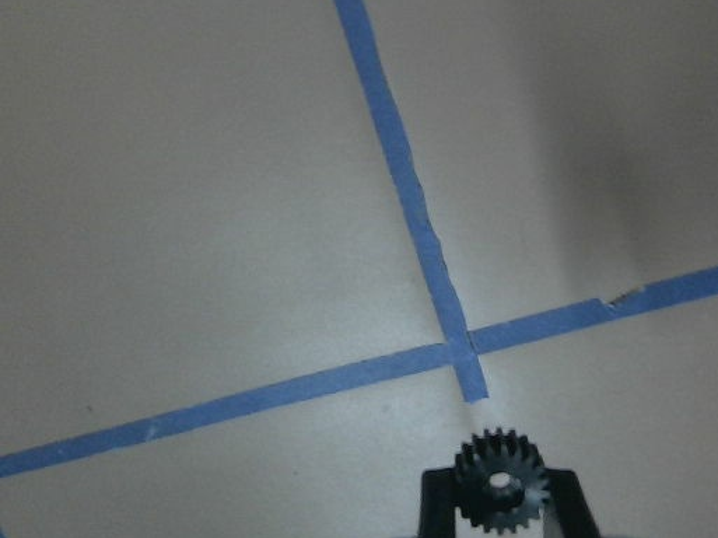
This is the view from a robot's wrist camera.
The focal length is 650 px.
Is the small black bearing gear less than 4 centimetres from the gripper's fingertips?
Yes

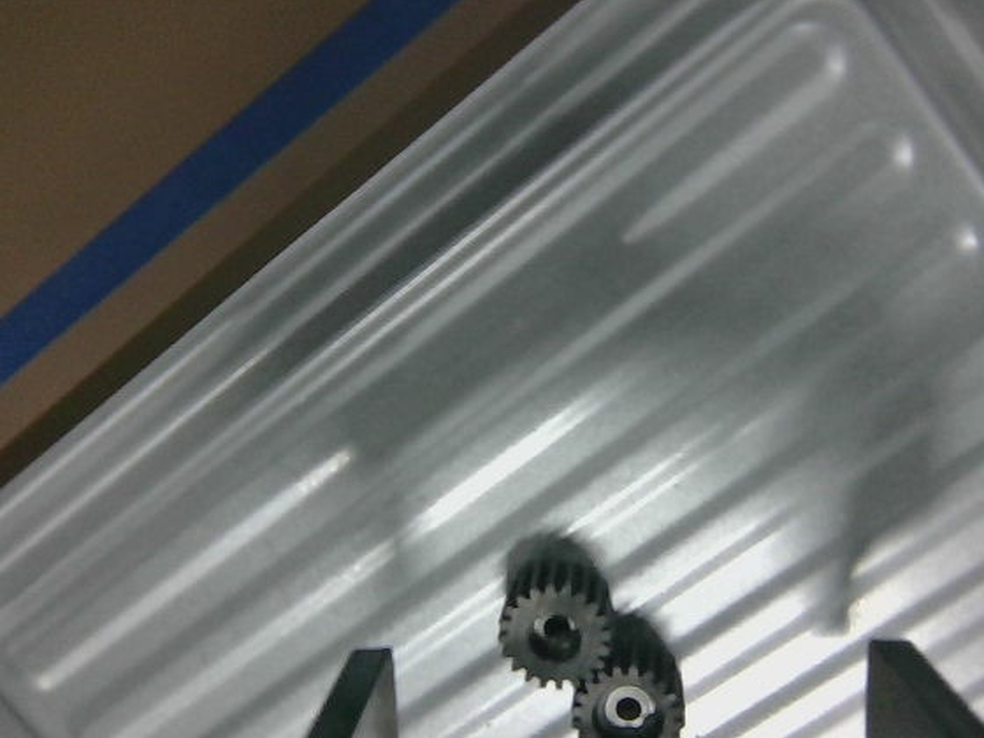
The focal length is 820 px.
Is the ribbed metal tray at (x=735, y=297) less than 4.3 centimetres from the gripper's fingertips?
No

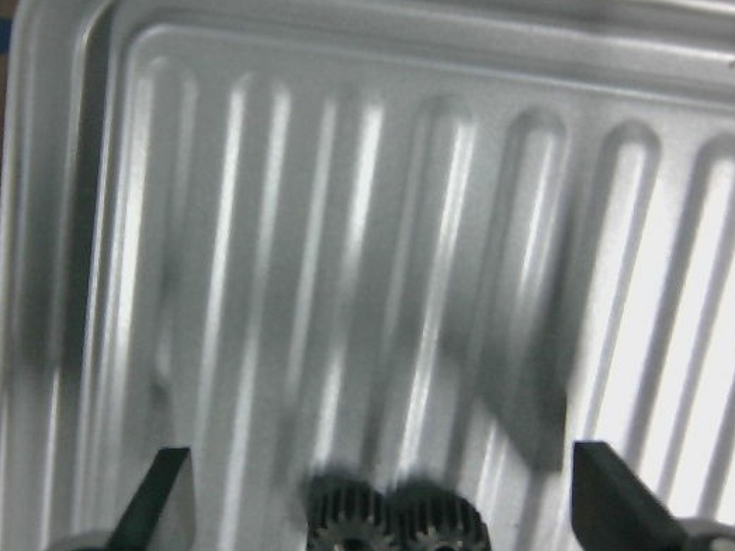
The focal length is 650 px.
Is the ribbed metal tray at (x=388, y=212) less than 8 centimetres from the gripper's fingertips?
Yes

